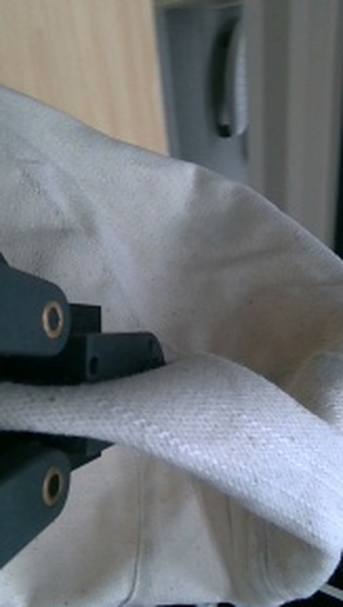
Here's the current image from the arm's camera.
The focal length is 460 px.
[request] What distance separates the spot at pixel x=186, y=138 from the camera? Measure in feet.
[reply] About 5.6 feet.
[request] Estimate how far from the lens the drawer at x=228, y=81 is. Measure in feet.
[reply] About 6.1 feet.
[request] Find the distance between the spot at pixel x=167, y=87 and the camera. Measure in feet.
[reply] About 5.2 feet.
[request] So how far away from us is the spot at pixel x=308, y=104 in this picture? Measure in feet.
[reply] About 4.4 feet.
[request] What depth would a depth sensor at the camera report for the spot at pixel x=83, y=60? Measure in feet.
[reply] About 1.4 feet.
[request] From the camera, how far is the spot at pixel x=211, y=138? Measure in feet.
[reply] About 6.2 feet.
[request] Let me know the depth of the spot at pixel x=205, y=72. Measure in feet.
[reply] About 5.8 feet.
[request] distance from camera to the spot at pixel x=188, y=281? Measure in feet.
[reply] About 0.6 feet.
